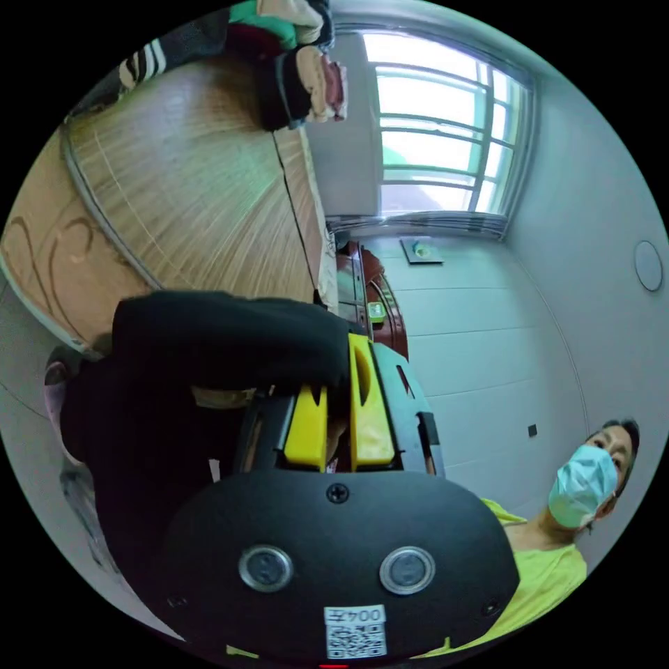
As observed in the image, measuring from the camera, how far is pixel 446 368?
1638mm

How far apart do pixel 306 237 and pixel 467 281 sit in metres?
2.10

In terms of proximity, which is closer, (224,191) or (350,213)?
(224,191)

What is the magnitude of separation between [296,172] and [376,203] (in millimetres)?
1953

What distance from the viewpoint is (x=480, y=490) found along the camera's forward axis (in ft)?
3.52

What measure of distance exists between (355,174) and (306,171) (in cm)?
129.1

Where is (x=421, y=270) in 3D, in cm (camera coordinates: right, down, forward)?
(106.9, -91.7, 229.0)

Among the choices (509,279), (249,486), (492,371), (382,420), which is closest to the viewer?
(249,486)

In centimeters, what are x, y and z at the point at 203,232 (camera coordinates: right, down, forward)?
(-24.1, -19.7, 27.3)

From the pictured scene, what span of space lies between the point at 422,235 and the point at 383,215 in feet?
2.27

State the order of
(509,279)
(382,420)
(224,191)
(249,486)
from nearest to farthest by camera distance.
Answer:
1. (249,486)
2. (382,420)
3. (224,191)
4. (509,279)

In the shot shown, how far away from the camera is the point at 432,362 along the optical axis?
1690 mm

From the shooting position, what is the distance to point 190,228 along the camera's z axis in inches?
9.37

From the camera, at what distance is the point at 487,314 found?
184.3cm

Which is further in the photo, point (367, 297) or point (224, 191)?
point (367, 297)

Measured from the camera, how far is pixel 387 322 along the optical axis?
190.7 centimetres

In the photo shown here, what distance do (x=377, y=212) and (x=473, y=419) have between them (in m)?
2.82

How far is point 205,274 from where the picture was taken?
288mm

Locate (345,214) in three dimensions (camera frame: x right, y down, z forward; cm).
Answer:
(10.8, -180.3, 245.0)

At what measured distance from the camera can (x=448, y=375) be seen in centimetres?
160.6

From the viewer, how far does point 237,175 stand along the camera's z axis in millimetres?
349

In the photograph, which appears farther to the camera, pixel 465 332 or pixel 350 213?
pixel 350 213

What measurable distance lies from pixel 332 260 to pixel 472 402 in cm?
193.3
